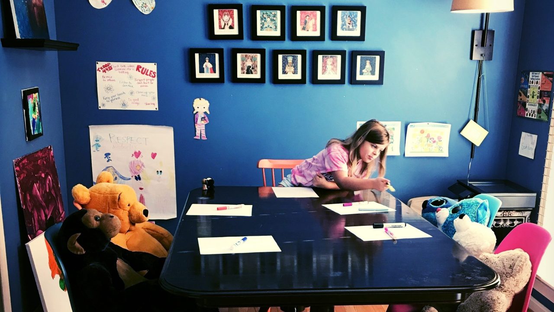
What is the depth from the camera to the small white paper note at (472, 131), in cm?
333.8
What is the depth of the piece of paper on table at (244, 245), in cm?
171.9
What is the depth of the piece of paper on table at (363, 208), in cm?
222.3
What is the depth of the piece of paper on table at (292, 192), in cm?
252.3
